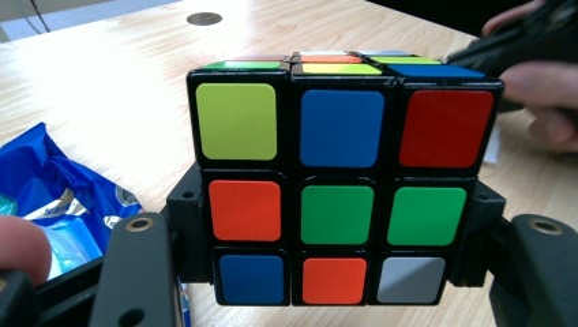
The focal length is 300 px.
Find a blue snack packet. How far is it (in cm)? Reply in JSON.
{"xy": [55, 194], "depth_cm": 17.7}
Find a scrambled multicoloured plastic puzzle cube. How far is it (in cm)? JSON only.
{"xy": [342, 134], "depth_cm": 6.2}
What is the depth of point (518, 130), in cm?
26.9
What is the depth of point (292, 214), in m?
0.071
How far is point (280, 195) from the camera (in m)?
0.068
